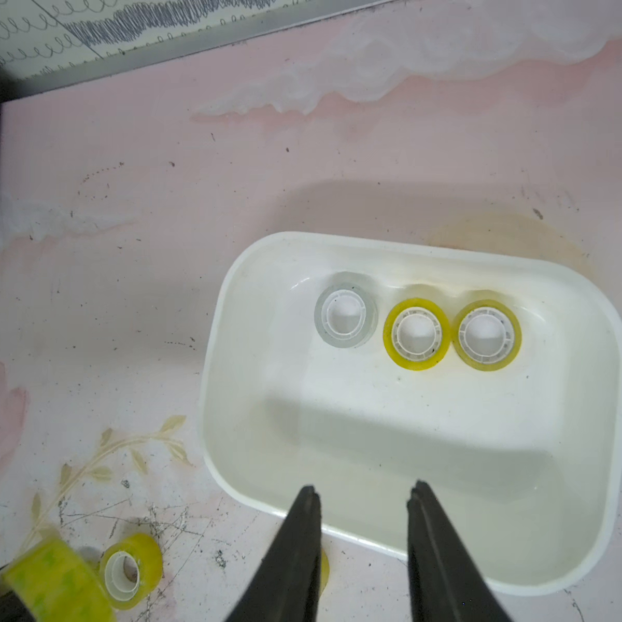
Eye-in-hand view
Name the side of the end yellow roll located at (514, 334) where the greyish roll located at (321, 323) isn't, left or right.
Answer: Right.
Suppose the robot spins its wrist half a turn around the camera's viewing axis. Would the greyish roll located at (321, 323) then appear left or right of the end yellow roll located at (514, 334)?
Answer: Right.
